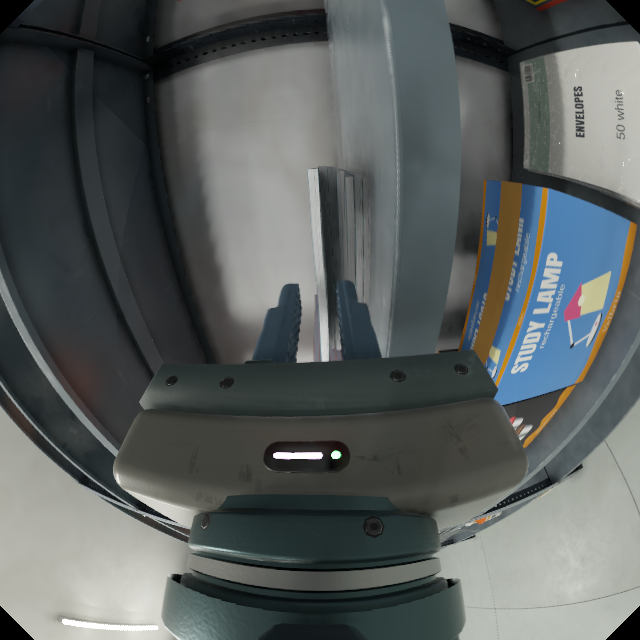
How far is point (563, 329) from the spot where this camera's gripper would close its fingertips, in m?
0.291

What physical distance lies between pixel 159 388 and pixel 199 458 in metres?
0.033

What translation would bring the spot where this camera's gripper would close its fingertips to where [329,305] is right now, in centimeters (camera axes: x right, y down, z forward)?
(0.8, 0.4, 4.7)

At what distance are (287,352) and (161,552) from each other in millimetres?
3030

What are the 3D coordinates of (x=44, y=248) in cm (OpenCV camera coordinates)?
(-34.3, -8.9, 18.0)

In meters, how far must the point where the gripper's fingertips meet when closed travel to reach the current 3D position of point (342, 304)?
0.034

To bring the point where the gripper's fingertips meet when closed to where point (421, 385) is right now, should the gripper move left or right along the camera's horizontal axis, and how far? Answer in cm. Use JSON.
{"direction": "right", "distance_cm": 2.9}

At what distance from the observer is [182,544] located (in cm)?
179.1

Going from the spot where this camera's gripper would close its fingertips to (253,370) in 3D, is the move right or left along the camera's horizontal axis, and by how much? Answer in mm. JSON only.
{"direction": "left", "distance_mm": 20}

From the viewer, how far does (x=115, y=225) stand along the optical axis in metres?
0.316

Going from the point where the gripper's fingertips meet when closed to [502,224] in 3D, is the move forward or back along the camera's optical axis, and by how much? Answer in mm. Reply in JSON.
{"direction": "forward", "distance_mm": 54}

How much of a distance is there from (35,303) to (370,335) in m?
0.368

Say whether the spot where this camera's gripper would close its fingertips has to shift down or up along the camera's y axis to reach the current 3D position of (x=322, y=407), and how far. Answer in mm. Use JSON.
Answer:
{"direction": "down", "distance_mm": 38}

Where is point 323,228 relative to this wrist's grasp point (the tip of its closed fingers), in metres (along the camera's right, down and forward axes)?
(0.003, -0.049, 0.012)

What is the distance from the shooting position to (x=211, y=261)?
1.712 ft

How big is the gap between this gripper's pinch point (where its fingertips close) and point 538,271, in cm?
20.5

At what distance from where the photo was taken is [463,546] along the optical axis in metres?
1.242

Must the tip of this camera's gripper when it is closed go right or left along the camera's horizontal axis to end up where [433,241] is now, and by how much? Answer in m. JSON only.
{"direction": "right", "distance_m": 0.055}

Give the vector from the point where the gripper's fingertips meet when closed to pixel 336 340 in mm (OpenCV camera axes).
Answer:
(16, 34, 67)

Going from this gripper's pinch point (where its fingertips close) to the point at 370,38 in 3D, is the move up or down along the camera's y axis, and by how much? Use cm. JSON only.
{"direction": "up", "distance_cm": 13.5}
